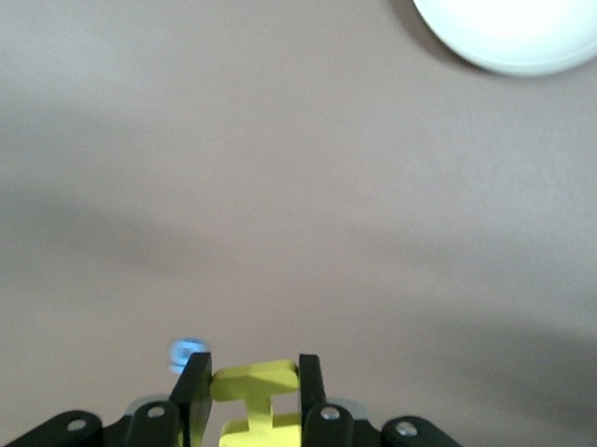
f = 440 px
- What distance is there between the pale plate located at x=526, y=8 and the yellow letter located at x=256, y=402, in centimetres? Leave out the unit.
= 33.9
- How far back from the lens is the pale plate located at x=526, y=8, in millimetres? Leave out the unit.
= 327
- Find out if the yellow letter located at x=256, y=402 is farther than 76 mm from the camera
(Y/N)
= Y
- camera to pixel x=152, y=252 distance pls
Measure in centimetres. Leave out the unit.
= 36.6
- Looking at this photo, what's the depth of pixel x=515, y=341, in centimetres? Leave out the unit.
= 39.1
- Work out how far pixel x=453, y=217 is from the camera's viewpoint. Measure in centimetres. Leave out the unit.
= 37.0
